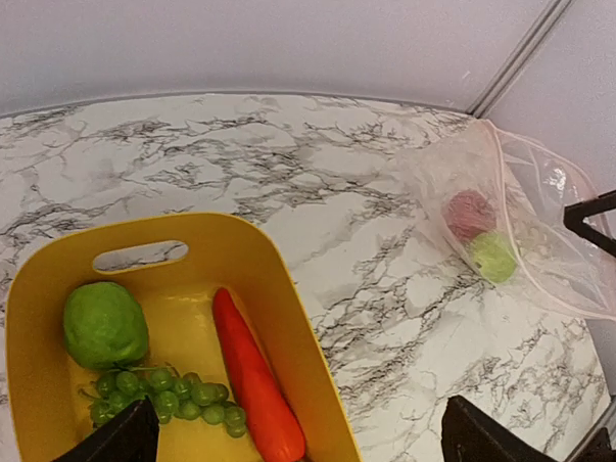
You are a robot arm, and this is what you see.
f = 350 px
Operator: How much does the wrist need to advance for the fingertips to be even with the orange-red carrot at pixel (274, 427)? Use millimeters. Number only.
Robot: 109
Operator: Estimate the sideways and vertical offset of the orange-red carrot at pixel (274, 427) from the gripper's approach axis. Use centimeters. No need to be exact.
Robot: left 2, then down 16
